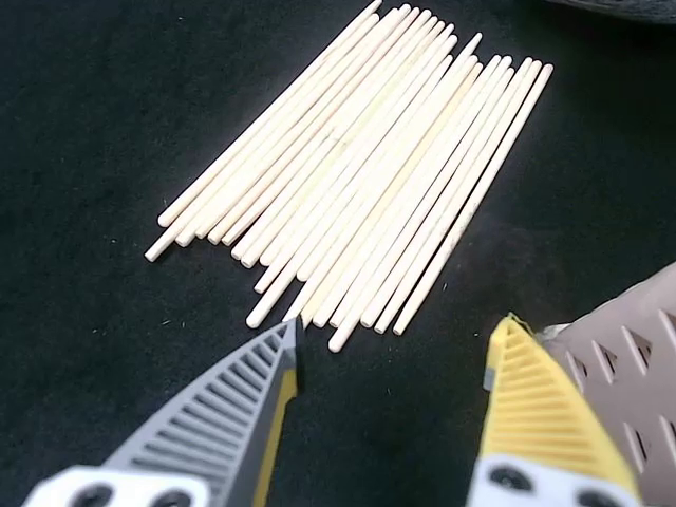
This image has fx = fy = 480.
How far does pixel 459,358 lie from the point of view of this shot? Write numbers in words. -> twenty centimetres
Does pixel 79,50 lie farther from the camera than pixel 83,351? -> yes
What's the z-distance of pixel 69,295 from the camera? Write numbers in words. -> nineteen centimetres
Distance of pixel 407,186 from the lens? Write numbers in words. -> twenty-three centimetres
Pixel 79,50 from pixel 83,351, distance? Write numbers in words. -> sixteen centimetres
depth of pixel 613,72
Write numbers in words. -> twenty-eight centimetres
